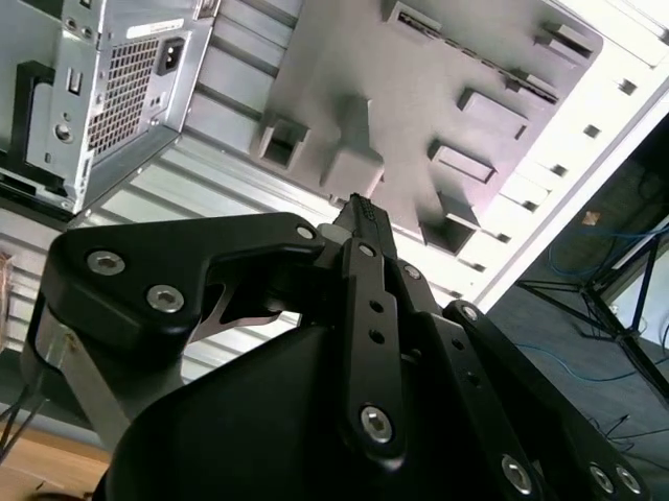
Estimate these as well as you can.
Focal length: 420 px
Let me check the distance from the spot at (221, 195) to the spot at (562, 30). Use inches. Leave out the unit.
12.0

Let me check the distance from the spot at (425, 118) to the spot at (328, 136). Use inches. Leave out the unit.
3.2

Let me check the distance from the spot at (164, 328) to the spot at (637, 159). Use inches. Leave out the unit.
57.3

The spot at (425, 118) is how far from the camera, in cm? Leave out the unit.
34.0

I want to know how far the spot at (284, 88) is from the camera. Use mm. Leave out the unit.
335

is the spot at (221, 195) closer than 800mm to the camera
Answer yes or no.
Yes

